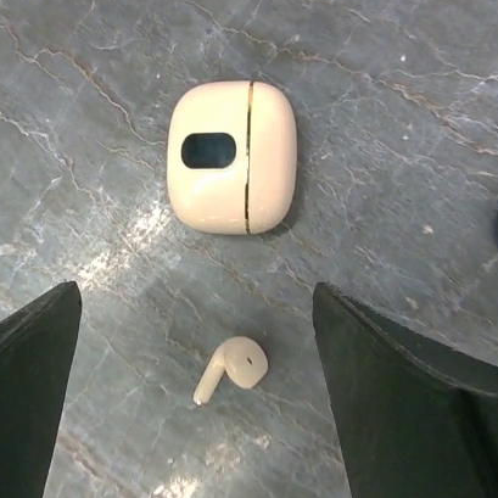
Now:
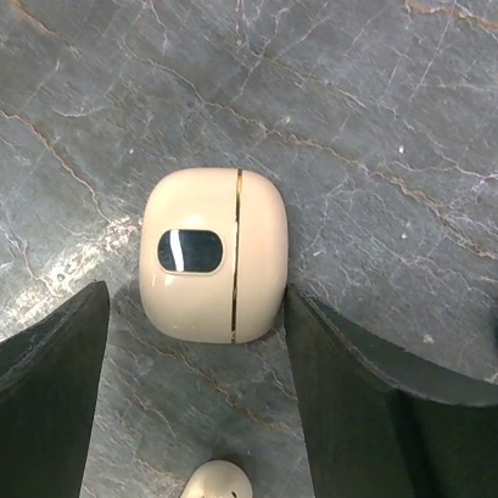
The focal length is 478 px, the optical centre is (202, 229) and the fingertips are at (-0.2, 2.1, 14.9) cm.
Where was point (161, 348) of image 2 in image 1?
[187, 245]
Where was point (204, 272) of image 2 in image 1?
[220, 168]
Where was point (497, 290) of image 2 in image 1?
[495, 183]
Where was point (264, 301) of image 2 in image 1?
[275, 195]
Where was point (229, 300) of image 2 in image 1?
[242, 192]
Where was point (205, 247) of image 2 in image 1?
[221, 147]
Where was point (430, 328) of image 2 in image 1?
[430, 219]
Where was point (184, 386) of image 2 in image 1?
[208, 276]
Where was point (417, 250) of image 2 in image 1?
[417, 149]
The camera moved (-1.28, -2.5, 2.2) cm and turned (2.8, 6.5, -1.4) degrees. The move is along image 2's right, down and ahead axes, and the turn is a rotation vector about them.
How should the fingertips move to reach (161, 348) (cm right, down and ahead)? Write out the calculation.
Match in image 1: (187, 245)
Lens distortion: small
Without the rotation = (187, 245) rotated by (-2.8, -6.5, 1.4) degrees = (131, 268)
Parallax in y = 268 − 348 = -80 px
Pixels from centre = 268 − 229 = 39 px
Depth = (focal length × move down − pixels from centre × move ahead) ÷ parallax = (478 × (-2.5) − 39 × 2.2) ÷ (-80) = (-1195 − 85.8) ÷ (-80) = -1280.8 ÷ (-80) = 16.0 cm
Right of the camera = (x − centre x) × depth ÷ focal length = (161 − 202) × 16.0 ÷ 478 = -1.4 cm
Down from the camera = (y − centre y) × depth ÷ focal length = (348 − 229) × 16.0 ÷ 478 = 4.0 cm
Offset = (right, down, depth) − fingertips = (-1.4, 4.0, 16.0) − (-0.2, 2.1, 14.9) = (-1.2, 1.9, 1.1) cm
Between the fingers? no
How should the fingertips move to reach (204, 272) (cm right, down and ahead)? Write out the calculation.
Match in image 1: (220, 168)
Lens distortion: small
Without the rotation = (220, 168) rotated by (-2.8, -6.5, 1.4) degrees = (167, 191)
Parallax in y = 191 − 272 = -81 px
Pixels from centre = 191 − 229 = -38 px
Depth = (focal length × move down − pixels from centre × move ahead) ÷ parallax = (478 × (-2.5) − (-38) × 2.2) ÷ (-81) = (-1195 − (-83.6)) ÷ (-81) = -1111.4 ÷ (-81) = 13.7 cm
Right of the camera = (x − centre x) × depth ÷ focal length = (204 − 202) × 13.7 ÷ 478 = 0.1 cm
Down from the camera = (y − centre y) × depth ÷ focal length = (272 − 229) × 13.7 ÷ 478 = 1.2 cm
Offset = (right, down, depth) − fingertips = (0.1, 1.2, 13.7) − (-0.2, 2.1, 14.9) = (0.3, -0.9, -1.2) cm
Between the fingers? maybe
